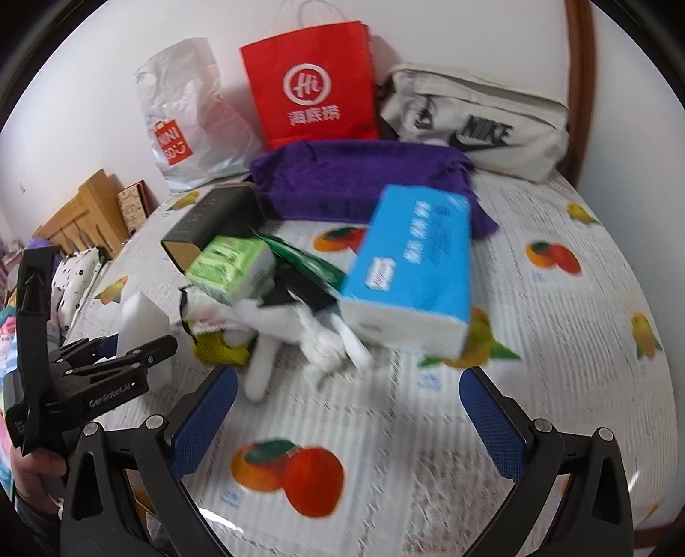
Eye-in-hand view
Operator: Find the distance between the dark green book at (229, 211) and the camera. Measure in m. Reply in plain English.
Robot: It's 0.272 metres away.
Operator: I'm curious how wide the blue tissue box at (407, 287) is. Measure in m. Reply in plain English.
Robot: The blue tissue box at (407, 287): about 0.082 metres.
